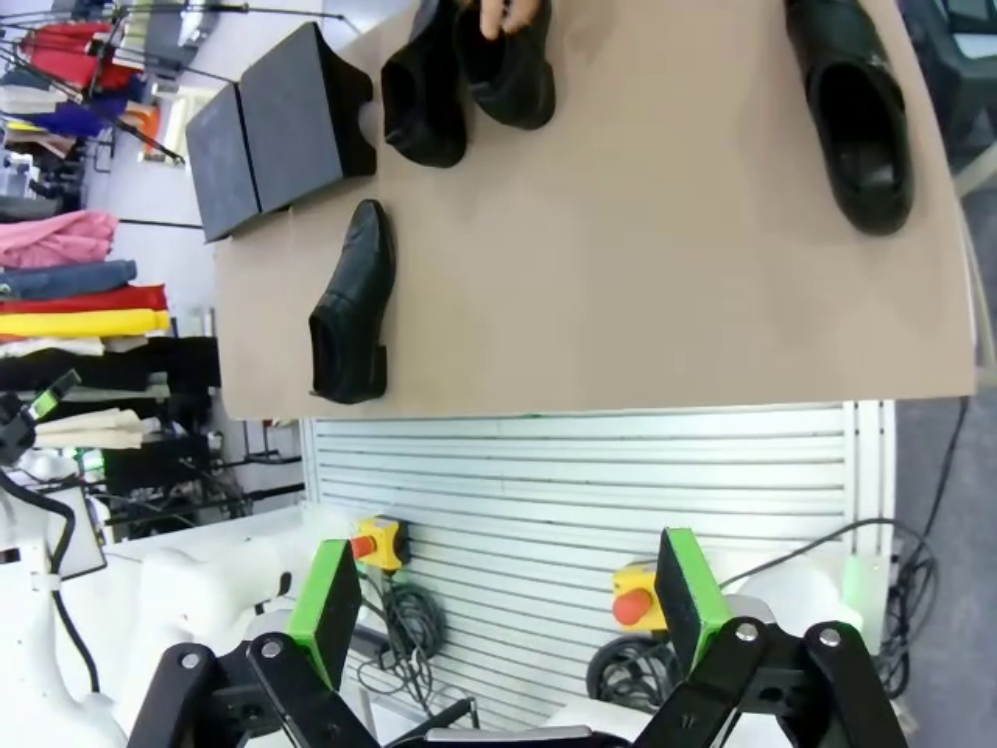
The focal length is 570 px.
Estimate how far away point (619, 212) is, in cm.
53.7
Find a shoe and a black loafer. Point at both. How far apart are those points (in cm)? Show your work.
Shoe: pixel (345, 323), depth ≈ 67.8 cm
Black loafer: pixel (852, 92), depth ≈ 34.4 cm
Offset across the image ≈ 49.5 cm
Depth offset = 67.8 − 34.4 = 33.4 cm
Straight-line distance = √(offset across the image² + depth offset²) = √(49.5² + 33.4²) = 59.7 cm
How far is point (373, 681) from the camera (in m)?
1.043
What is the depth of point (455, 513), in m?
0.888
